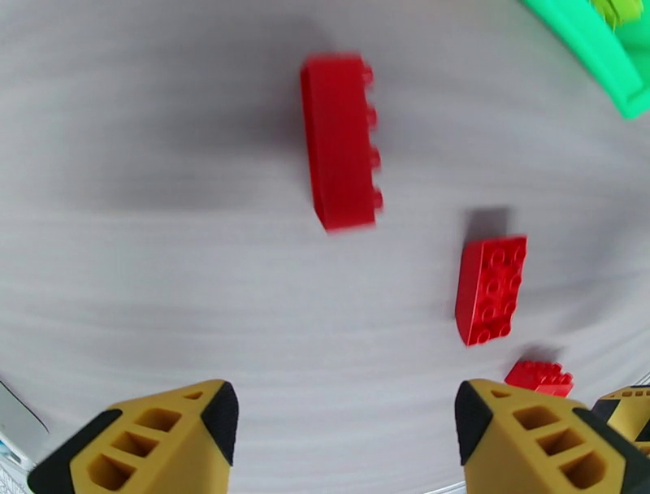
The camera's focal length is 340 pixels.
pixel (199, 18) depth (from camera): 4.5 inches
pixel (340, 114) depth (from camera): 4.3 inches
the red lego near (340, 142) depth (from camera): 4.5 inches
pixel (171, 341) depth (from camera): 6.2 inches
pixel (232, 416) depth (from camera): 3.5 inches
pixel (564, 309) depth (from camera): 8.5 inches
pixel (322, 111) distance from viewpoint: 4.3 inches
real distance pixel (340, 114) to pixel (171, 341): 5.4 inches
